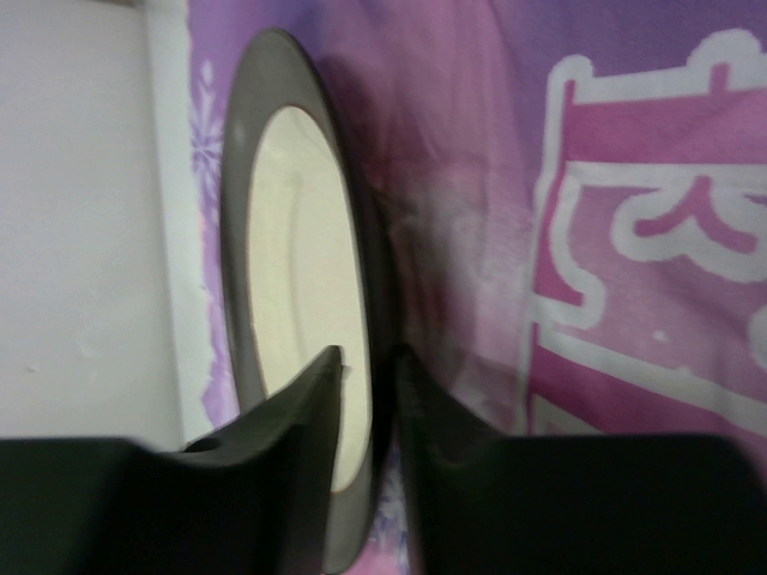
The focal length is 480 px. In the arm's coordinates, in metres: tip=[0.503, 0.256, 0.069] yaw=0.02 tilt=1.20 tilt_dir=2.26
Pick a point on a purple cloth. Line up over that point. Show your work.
Purple cloth: at (563, 152)
Going straight down, the gripper lands at: (431, 344)
Error right in the picture ≈ 0.054 m
Error up in the picture ≈ 0.053 m
Picture right, in the arm's axes = (cos(yaw), sin(yaw)) = (cos(0.02), sin(0.02)) = (1.000, 0.020)
Picture up, in the arm's axes = (-sin(yaw), cos(yaw)) = (-0.020, 1.000)
Move = error right × picture right + error up × picture up = 0.054 × (1.000, 0.020) + 0.053 × (-0.020, 1.000) = (0.053, 0.054) m
Goal = tip + move = (0.503, 0.256) + (0.053, 0.054) = (0.556, 0.310) m
Distance to move = √(0.053² + 0.054²) = 0.076 m
Lined up before moving (within 0.02 m)? 0.076 ≥ 0.02, so no
